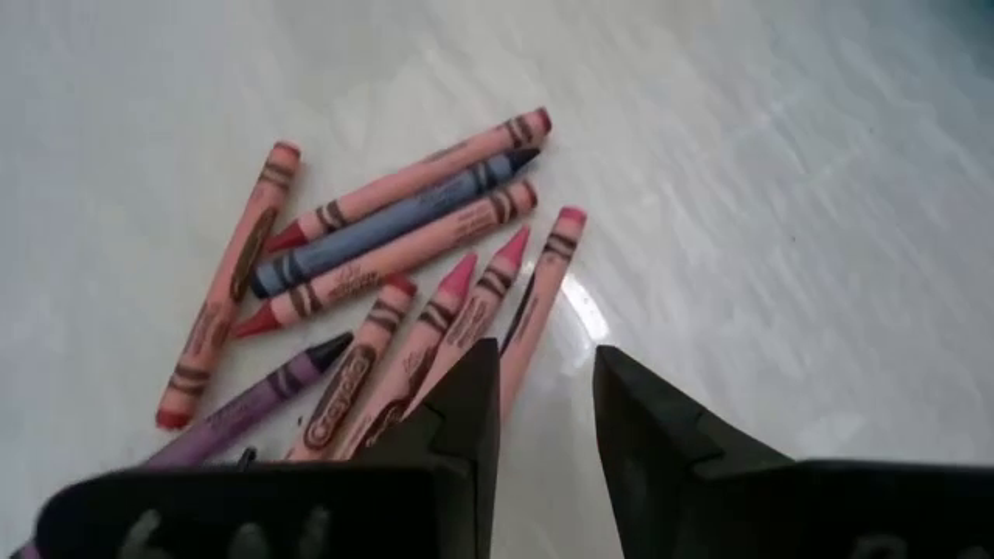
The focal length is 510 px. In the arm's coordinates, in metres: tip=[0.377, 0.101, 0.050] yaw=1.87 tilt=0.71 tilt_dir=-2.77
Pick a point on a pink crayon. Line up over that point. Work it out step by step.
Pink crayon: pixel (536, 295)
Where the gripper would land: (548, 384)
Error right in the picture ≈ -0.003 m
Error up in the picture ≈ 0.023 m
Picture right, in the arm's axes = (cos(yaw), sin(yaw)) = (cos(1.87), sin(1.87)) = (-0.295, 0.956)
Picture up, in the arm's axes = (-sin(yaw), cos(yaw)) = (-0.956, -0.295)
Move = error right · picture right + error up · picture up = -0.003 · (-0.295, 0.956) + 0.023 · (-0.956, -0.295) = (-0.021, -0.010) m
Target = tip + move = (0.377, 0.101) + (-0.021, -0.010) = (0.356, 0.091) m
Distance to move = √((-0.021)² + (-0.010)²) = 0.023 m
Lined up before moving (within 0.02 m)? 0.023 ≥ 0.02, so no
